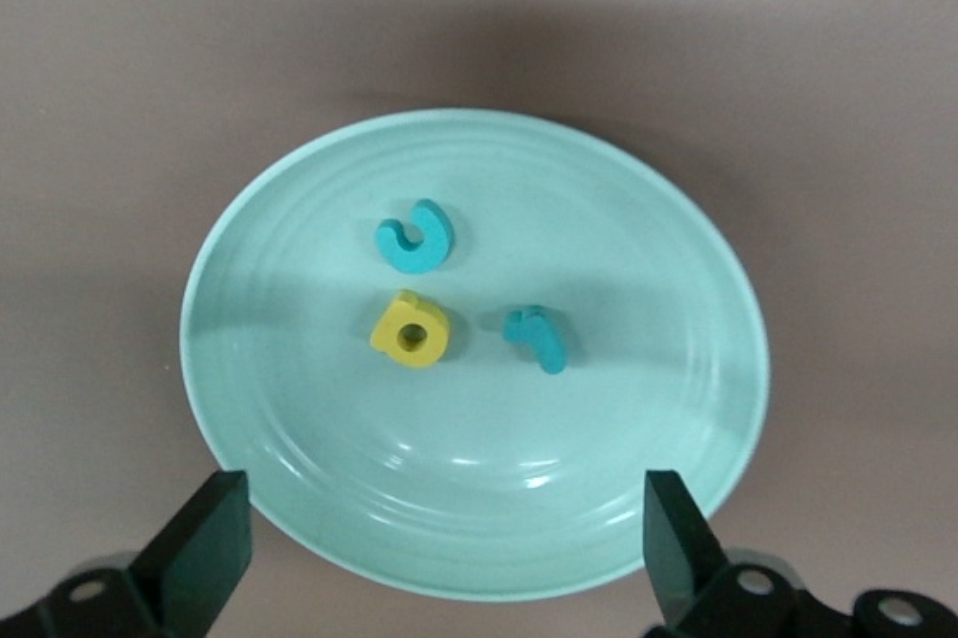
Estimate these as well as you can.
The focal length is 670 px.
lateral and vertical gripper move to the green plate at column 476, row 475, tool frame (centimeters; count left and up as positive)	-0.4, -4.3
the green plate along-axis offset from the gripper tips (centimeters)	9.7
